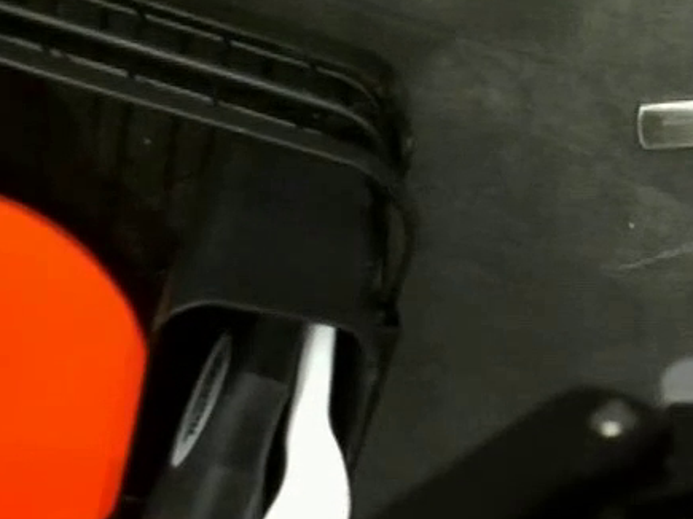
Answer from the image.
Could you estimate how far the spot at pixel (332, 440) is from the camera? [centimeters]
32.5 centimeters

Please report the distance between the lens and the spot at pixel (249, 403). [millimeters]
323 millimeters

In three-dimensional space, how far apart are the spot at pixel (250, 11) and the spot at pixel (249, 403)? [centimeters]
15.9 centimeters

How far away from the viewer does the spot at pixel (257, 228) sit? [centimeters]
32.4 centimeters

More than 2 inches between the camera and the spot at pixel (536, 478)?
yep

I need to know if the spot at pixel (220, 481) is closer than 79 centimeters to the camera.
yep

